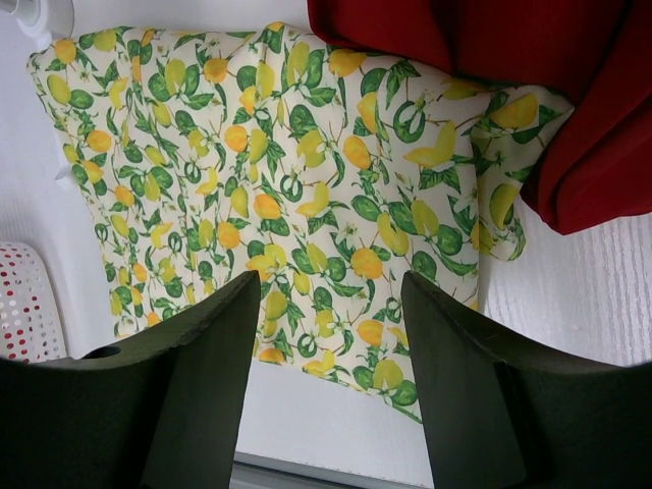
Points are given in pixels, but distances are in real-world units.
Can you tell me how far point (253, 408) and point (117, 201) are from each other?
0.24 meters

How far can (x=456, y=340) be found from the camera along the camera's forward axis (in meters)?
0.09

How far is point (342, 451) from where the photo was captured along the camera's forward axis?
31.8cm

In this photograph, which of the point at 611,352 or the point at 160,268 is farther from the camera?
the point at 160,268

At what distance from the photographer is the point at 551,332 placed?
237 millimetres

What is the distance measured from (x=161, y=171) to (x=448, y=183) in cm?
27.3

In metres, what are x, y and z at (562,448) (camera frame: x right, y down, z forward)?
(0.033, 0.030, 0.050)

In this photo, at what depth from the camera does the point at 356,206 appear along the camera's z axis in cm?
26.3

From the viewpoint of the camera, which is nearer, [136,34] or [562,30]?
[562,30]

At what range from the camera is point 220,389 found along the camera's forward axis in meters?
0.10

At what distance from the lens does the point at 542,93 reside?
16.8cm

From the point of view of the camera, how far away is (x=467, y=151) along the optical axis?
17.0 cm

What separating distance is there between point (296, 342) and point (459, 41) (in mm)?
244

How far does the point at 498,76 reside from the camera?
0.17m

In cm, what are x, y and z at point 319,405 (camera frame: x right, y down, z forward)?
(0.4, 15.0, 32.6)

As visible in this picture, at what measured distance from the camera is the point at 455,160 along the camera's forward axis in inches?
6.90

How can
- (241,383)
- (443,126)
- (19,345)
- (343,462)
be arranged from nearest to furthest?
1. (241,383)
2. (443,126)
3. (343,462)
4. (19,345)

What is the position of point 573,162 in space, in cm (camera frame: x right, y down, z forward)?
(7.5, -1.7, 11.4)

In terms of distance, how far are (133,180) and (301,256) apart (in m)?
0.19

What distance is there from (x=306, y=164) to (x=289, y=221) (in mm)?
50

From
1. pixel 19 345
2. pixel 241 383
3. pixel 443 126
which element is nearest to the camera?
pixel 241 383

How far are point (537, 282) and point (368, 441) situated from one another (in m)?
0.18

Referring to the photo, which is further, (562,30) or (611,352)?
(611,352)
